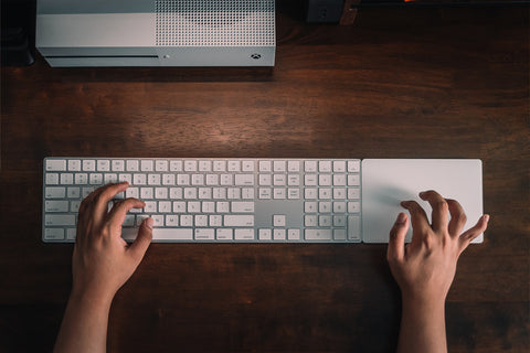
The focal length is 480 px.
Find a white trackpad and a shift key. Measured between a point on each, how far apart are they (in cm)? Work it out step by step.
White trackpad: pixel (409, 188), depth ≈ 63.6 cm
Shift key: pixel (239, 221), depth ≈ 63.9 cm
Offset across the image ≈ 23.1 cm
Depth offset = 63.9 - 63.6 = 0.3 cm
Straight-line distance = √(offset across the image² + depth offset²) = √(23.1² + 0.3²) = 23.1 cm
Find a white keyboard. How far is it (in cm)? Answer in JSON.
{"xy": [214, 198], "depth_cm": 64.1}
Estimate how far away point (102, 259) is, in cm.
61.0
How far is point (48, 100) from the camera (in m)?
0.663
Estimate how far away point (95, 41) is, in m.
0.612
